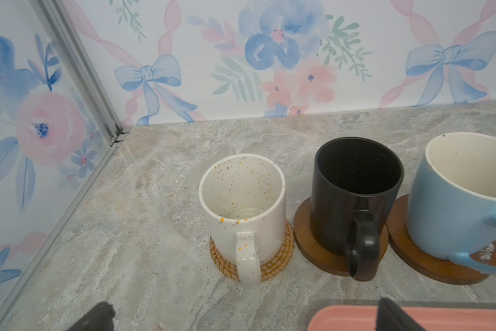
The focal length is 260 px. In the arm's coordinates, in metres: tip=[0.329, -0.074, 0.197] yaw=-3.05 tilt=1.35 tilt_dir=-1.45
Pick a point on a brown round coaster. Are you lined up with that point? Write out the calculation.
Brown round coaster: pixel (315, 246)
Spot straight below the gripper: below the image
Gap right in the image: about 0.066 m
Gap up in the image: about 0.133 m
Image right, in the arm's axes = (cos(yaw), sin(yaw)) = (cos(-3.05), sin(-3.05)) = (-0.996, -0.091)
Image up, in the arm's axes = (-sin(yaw), cos(yaw)) = (0.091, -0.996)
Move = gap right * image right + gap up * image up = 0.066 * (-0.996, -0.091) + 0.133 * (0.091, -0.996) = (-0.054, -0.138) m
Target = tip + move = (0.329, -0.074) + (-0.054, -0.138) = (0.275, -0.212) m
Length of the move = sqrt((-0.054)^2 + (-0.138)^2) = 0.148 m
Lined up (within 0.02 m)? 0.148 >= 0.02, so no
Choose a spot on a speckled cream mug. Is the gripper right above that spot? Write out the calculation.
Speckled cream mug: pixel (242, 202)
Spot straight below the gripper: below the image
Gap right in the image: about -0.017 m
Gap up in the image: about 0.189 m
Image right, in the arm's axes = (cos(yaw), sin(yaw)) = (cos(-3.05), sin(-3.05)) = (-0.996, -0.091)
Image up, in the arm's axes = (-sin(yaw), cos(yaw)) = (0.091, -0.996)
Move = gap right * image right + gap up * image up = -0.017 * (-0.996, -0.091) + 0.189 * (0.091, -0.996) = (0.034, -0.187) m
Target = tip + move = (0.329, -0.074) + (0.034, -0.187) = (0.363, -0.261) m
Length of the move = sqrt(0.034^2 + (-0.187)^2) = 0.190 m
Lined up (within 0.02 m)? 0.190 >= 0.02, so no
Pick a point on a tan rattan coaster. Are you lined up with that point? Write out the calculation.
Tan rattan coaster: pixel (275, 266)
Spot straight below the gripper: below the image
Gap right in the image: about 0.018 m
Gap up in the image: about 0.117 m
Image right, in the arm's axes = (cos(yaw), sin(yaw)) = (cos(-3.05), sin(-3.05)) = (-0.996, -0.091)
Image up, in the arm's axes = (-sin(yaw), cos(yaw)) = (0.091, -0.996)
Move = gap right * image right + gap up * image up = 0.018 * (-0.996, -0.091) + 0.117 * (0.091, -0.996) = (-0.007, -0.118) m
Target = tip + move = (0.329, -0.074) + (-0.007, -0.118) = (0.322, -0.192) m
Length of the move = sqrt((-0.007)^2 + (-0.118)^2) = 0.118 m
Lined up (within 0.02 m)? 0.118 >= 0.02, so no
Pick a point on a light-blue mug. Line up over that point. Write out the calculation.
Light-blue mug: pixel (466, 198)
Spot straight below the gripper: below the image
Gap right in the image: about 0.173 m
Gap up in the image: about 0.102 m
Image right, in the arm's axes = (cos(yaw), sin(yaw)) = (cos(-3.05), sin(-3.05)) = (-0.996, -0.091)
Image up, in the arm's axes = (-sin(yaw), cos(yaw)) = (0.091, -0.996)
Move = gap right * image right + gap up * image up = 0.173 * (-0.996, -0.091) + 0.102 * (0.091, -0.996) = (-0.163, -0.117) m
Target = tip + move = (0.329, -0.074) + (-0.163, -0.117) = (0.166, -0.191) m
Length of the move = sqrt((-0.163)^2 + (-0.117)^2) = 0.201 m
Lined up to begin with (within 0.02 m)? 0.201 >= 0.02, so no
